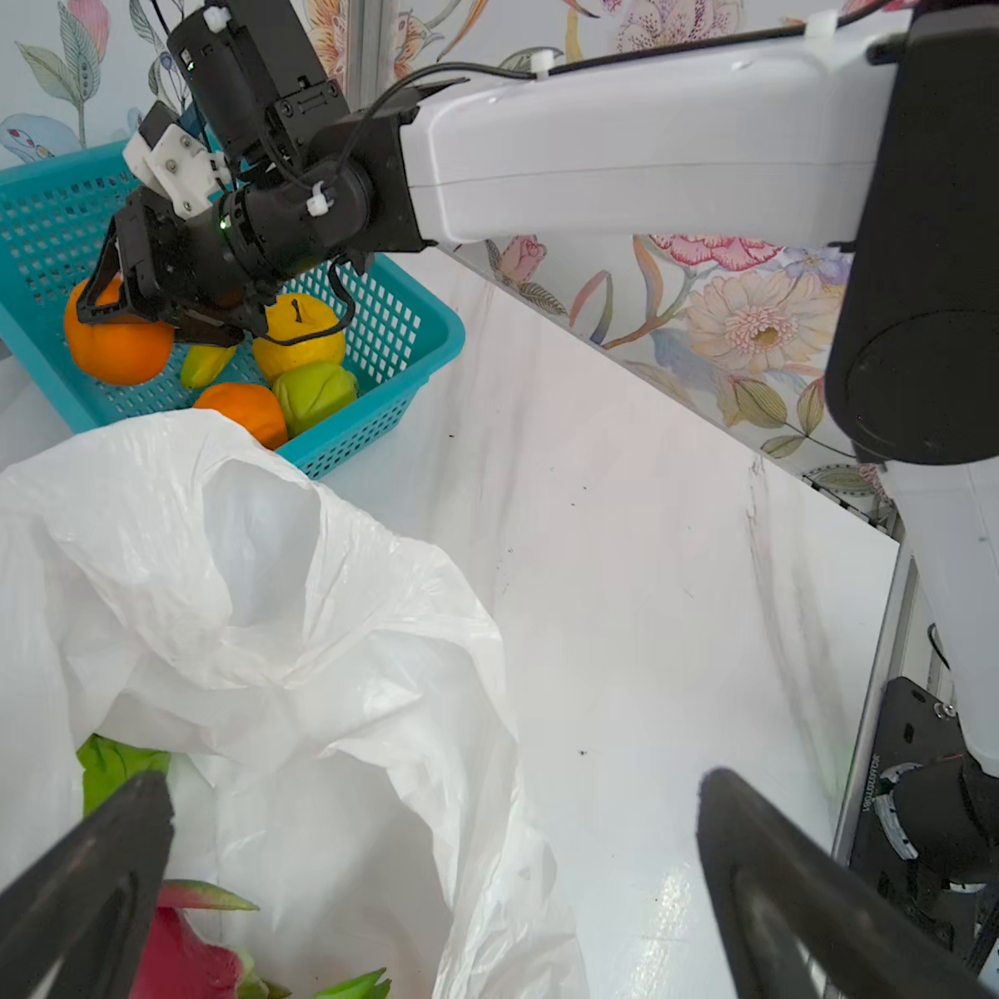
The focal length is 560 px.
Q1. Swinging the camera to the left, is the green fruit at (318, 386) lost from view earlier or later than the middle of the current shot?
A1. Later.

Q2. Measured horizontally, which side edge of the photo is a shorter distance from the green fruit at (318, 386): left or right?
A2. Left.

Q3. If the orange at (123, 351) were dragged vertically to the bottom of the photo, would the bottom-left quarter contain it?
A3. Yes.

